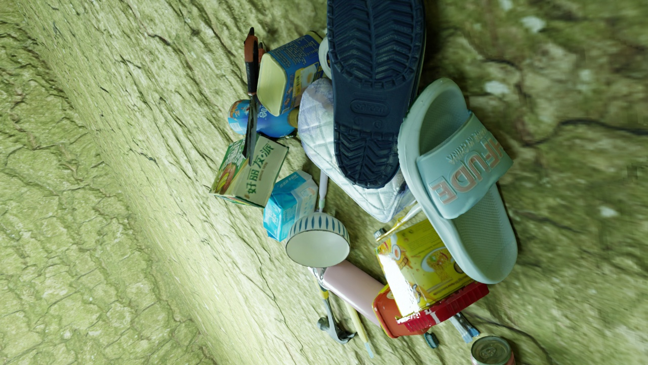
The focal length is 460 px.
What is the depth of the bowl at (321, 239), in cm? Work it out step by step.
Edges: (285, 245), (349, 245)
Actual size across the view ≈ 11.7 cm
Size in pixels = 349 - 285 = 64 px
Distance = focal length · actual size / size in pixels = 460 · 11.7 / 64 = 84.1 cm
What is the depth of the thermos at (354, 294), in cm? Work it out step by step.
Edges: (322, 279), (379, 321)
Actual size across the view ≈ 13.2 cm
Size in pixels = √((379 - 322)² + (321 - 279)²) = 71 px
Distance = focal length · actual size / size in pixels = 460 · 13.2 / 71 = 85.5 cm
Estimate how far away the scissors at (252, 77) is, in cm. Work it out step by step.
Edges: (253, 27), (251, 163)
Actual size across the view ≈ 19.9 cm
Size in pixels = √((253 - 251)² + (163 - 27)²) = 136 px
Distance = focal length · actual size / size in pixels = 460 · 19.9 / 136 = 67.3 cm
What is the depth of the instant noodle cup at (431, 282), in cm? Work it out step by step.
Edges: (395, 232), (449, 317)
Actual size across the view ≈ 13.8 cm
Size in pixels = √((449 - 395)² + (317 - 232)²) = 101 px
Distance = focal length · actual size / size in pixels = 460 · 13.8 / 101 = 62.9 cm
